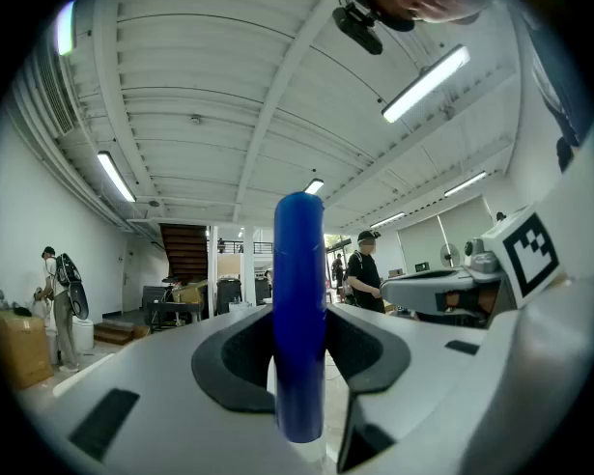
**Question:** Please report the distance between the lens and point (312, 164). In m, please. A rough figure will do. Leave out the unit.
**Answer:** 2.14

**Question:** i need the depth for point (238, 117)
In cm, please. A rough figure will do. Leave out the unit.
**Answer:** 127

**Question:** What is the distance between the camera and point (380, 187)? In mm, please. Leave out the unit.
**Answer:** 2881

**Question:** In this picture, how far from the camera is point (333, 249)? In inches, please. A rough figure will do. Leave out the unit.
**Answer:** 245

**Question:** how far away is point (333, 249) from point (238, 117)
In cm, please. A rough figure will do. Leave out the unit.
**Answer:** 574

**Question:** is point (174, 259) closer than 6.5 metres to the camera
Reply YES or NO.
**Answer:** YES.

